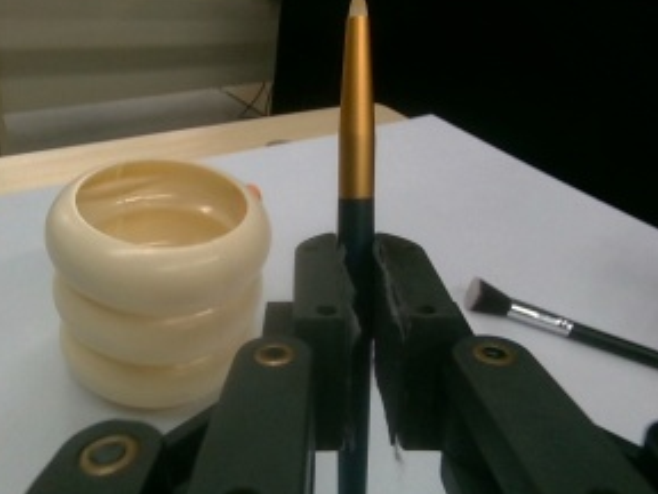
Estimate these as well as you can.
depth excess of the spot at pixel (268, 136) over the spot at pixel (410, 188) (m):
0.08
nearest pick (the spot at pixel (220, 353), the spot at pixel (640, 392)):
spot at pixel (220, 353)
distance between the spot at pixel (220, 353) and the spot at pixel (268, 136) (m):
0.39
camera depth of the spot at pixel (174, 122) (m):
1.89
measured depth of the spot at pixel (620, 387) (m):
0.34
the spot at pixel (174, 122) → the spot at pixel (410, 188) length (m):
1.60
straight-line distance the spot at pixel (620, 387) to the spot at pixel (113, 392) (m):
0.31
